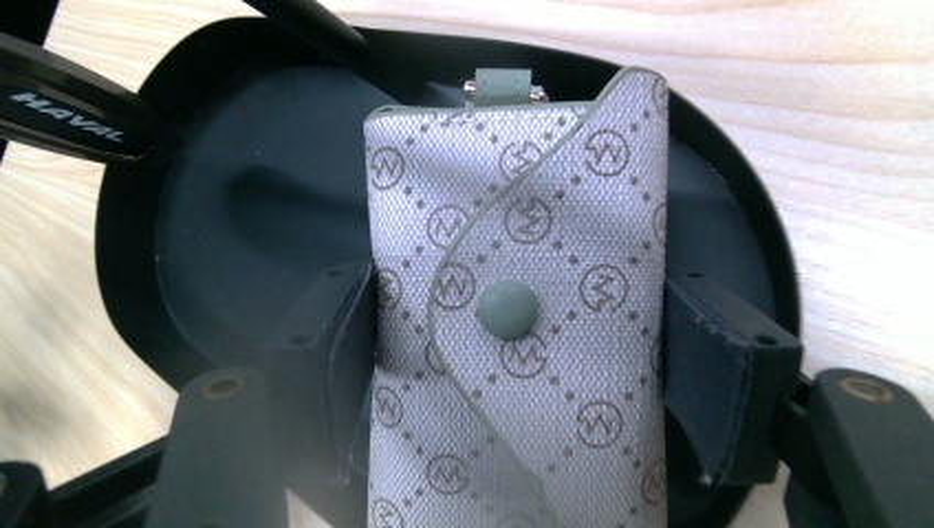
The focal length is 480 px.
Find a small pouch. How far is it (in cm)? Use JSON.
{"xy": [518, 331], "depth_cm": 8.3}
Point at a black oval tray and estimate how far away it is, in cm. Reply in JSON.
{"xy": [166, 273], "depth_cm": 24.9}
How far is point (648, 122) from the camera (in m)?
0.081
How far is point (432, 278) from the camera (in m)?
0.087
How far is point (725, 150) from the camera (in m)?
0.113
